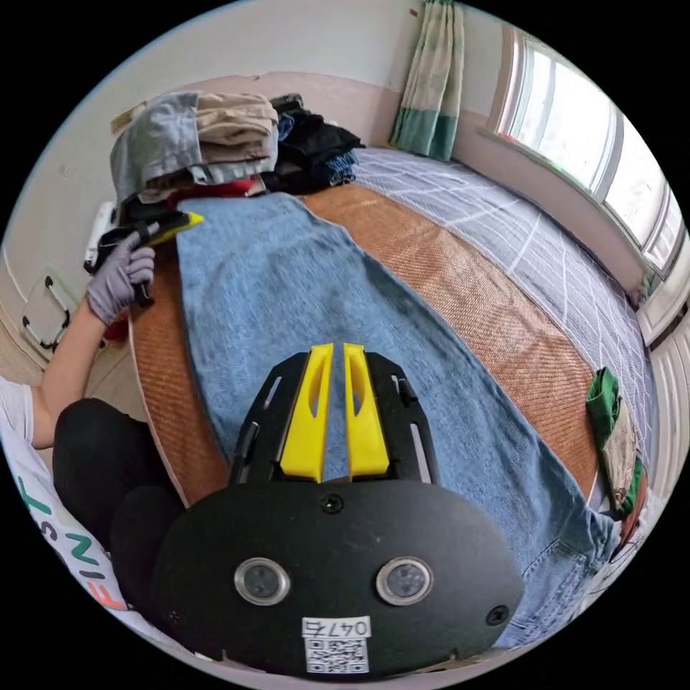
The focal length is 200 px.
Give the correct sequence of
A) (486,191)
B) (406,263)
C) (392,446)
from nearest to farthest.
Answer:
(392,446), (406,263), (486,191)

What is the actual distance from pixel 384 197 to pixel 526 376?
0.631 metres

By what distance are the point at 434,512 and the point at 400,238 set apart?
504 mm

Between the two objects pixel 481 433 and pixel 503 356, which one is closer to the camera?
pixel 481 433

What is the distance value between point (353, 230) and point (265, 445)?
0.478 m

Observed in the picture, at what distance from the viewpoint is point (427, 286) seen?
0.360m

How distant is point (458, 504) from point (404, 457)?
0.024 m

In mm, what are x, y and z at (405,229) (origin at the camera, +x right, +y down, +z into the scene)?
(146, -309, 448)

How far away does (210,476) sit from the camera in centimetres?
18.3

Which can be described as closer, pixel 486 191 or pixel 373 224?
pixel 373 224

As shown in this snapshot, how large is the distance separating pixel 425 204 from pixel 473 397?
2.098 feet

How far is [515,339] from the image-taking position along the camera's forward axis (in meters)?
0.324

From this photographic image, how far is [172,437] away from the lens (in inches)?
7.48

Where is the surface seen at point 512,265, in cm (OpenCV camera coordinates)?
(48.1, -25.4, 44.8)

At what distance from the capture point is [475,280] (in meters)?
0.387

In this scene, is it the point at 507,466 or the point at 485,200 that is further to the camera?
the point at 485,200

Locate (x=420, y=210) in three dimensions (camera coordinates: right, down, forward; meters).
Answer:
(0.222, -0.438, 0.516)

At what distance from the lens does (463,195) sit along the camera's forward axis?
0.679 metres

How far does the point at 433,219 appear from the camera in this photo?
49.5 centimetres

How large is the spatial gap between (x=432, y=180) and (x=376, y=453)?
3.799 feet

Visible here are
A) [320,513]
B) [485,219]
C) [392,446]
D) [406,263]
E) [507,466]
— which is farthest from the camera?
[485,219]

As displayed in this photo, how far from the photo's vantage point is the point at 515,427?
0.224 m

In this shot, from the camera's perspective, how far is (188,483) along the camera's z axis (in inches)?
6.85
